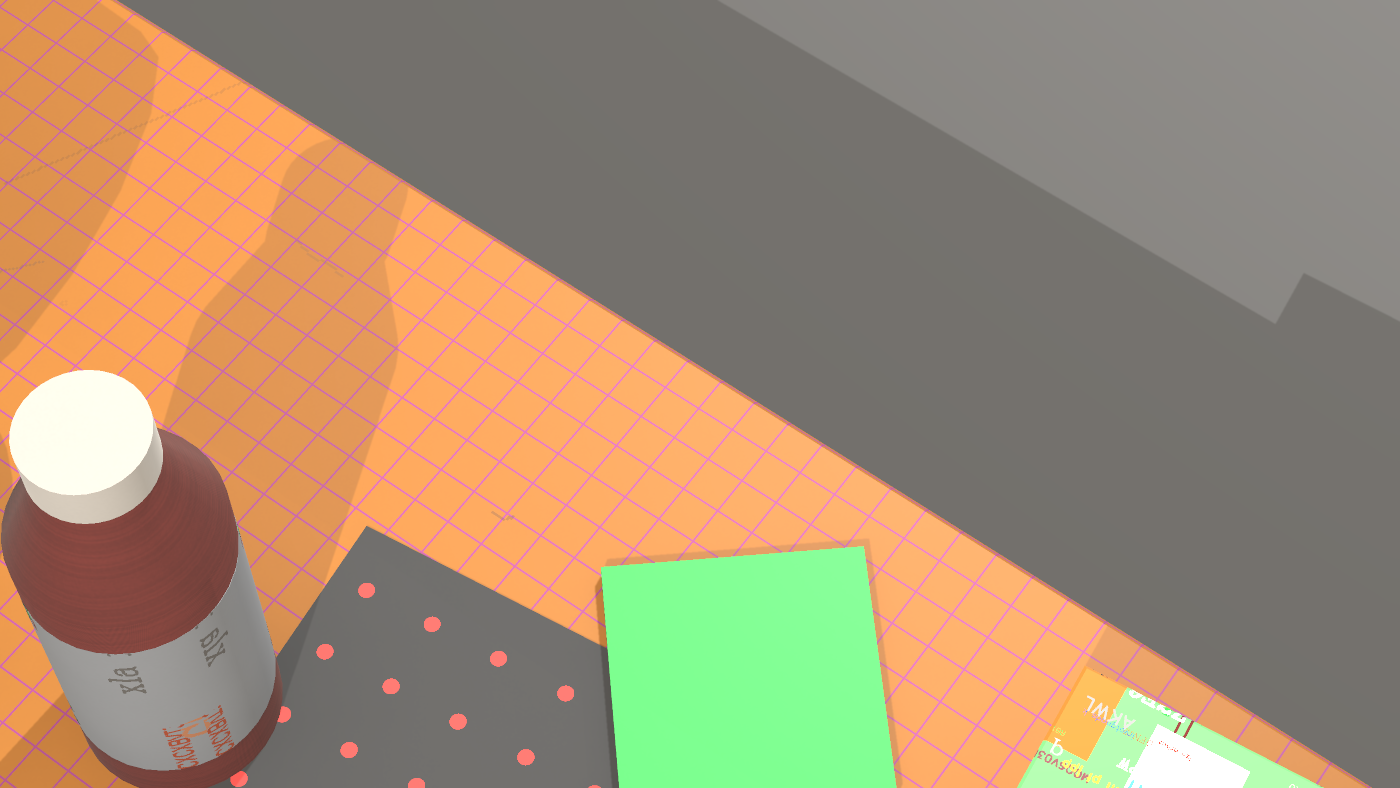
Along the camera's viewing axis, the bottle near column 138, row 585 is 609 mm out.
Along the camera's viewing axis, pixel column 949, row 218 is 1156 mm out.
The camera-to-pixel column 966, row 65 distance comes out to 1068 mm.
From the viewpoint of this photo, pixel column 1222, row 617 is 1263 mm away.
